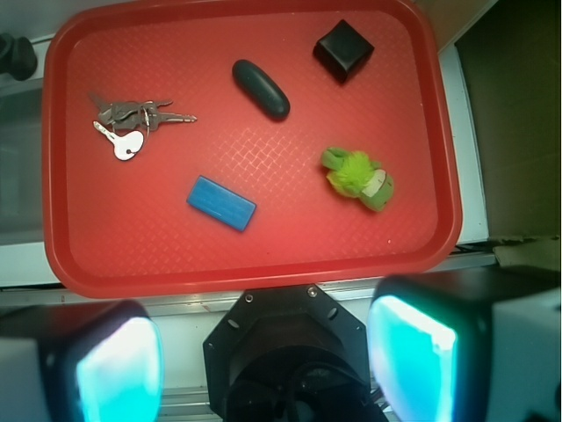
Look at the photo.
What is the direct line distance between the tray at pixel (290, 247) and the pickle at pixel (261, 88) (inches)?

6.4

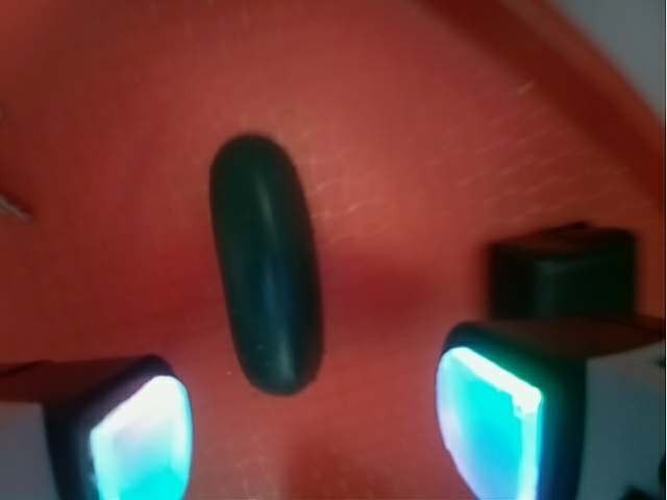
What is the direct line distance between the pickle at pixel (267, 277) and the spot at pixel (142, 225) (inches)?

1.9

